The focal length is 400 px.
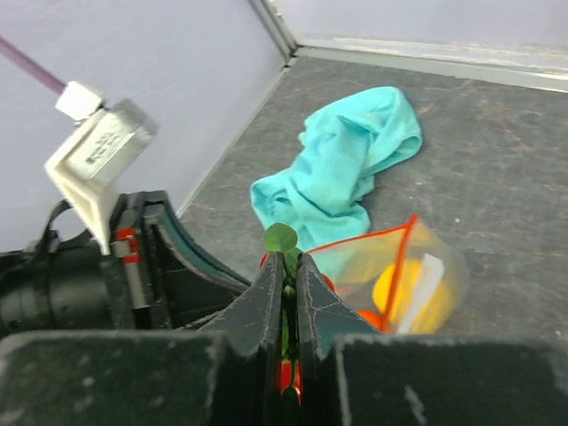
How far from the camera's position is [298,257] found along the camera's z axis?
0.136 m

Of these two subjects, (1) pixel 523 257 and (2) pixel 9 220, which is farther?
(2) pixel 9 220

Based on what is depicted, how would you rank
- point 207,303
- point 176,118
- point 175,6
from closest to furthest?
point 207,303 < point 175,6 < point 176,118

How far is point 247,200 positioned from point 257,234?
7.9 cm

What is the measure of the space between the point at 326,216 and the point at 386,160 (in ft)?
0.417

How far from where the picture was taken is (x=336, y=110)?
653mm

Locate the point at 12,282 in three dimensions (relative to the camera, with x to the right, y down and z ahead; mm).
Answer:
(-143, 37, 210)

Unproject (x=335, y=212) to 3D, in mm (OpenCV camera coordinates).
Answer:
(72, -1, 548)

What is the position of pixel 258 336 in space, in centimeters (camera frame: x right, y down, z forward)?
(-0.5, 2.3, 7.4)

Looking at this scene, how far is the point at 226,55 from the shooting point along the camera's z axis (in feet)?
2.623

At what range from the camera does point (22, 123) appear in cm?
60.7

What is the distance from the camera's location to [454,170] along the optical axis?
1.735ft

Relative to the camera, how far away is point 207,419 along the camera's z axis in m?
0.031

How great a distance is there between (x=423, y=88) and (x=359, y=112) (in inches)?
4.30

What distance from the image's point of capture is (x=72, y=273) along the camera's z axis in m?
0.216

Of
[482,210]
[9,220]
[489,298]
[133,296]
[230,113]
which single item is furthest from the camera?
[230,113]

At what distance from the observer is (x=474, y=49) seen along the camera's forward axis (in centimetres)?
59.5

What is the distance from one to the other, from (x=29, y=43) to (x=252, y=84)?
16.53 inches

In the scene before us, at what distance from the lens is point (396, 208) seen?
543mm

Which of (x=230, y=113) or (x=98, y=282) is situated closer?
(x=98, y=282)

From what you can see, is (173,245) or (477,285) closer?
(173,245)

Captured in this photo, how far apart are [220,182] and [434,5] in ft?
1.524

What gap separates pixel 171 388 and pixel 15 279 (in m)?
0.224
